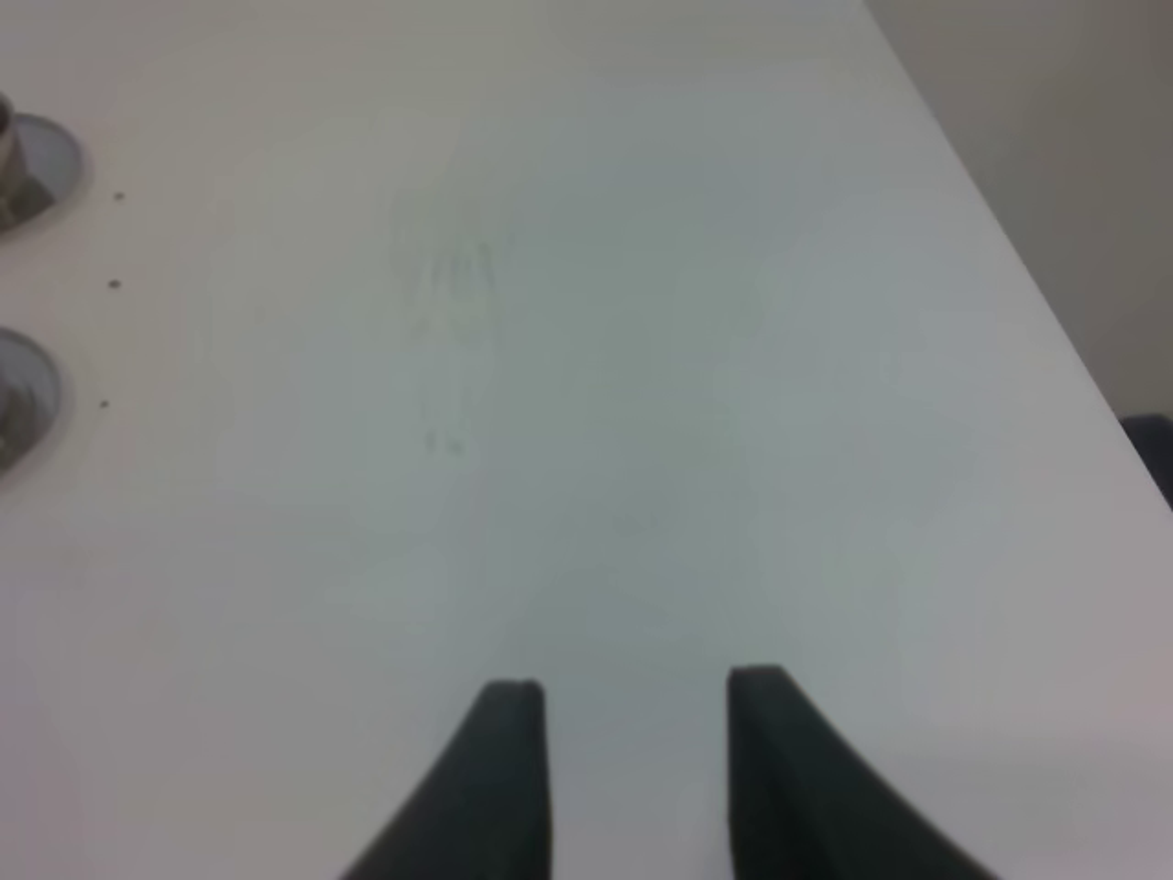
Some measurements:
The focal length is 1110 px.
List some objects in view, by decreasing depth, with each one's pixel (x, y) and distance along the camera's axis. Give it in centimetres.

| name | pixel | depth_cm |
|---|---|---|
| round gray metal disc | [54, 158] | 56.7 |
| round gray metal disc | [30, 380] | 47.3 |

